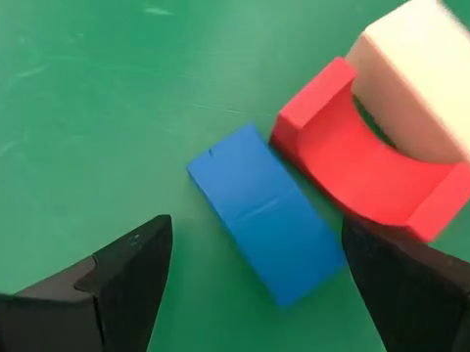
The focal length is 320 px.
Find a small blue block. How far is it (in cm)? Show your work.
Pixel: (284, 236)
Edge pixels: (219, 142), (317, 284)
Span in pixels = √((317 - 219)² + (284 - 142)²) = 173 px
Actual span ≈ 5.8 cm
Depth = focal length × actual span / span in pixels = 320 × 5.8 / 173 = 10.7 cm
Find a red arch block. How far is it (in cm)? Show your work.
Pixel: (399, 191)
Edge pixels: (296, 95), (448, 221)
Span in pixels = √((448 - 296)² + (221 - 95)²) = 197 px
Actual span ≈ 5.9 cm
Depth = focal length × actual span / span in pixels = 320 × 5.9 / 197 = 9.6 cm
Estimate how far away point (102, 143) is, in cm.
12.9
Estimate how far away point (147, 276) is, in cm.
8.3
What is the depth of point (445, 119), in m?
0.10
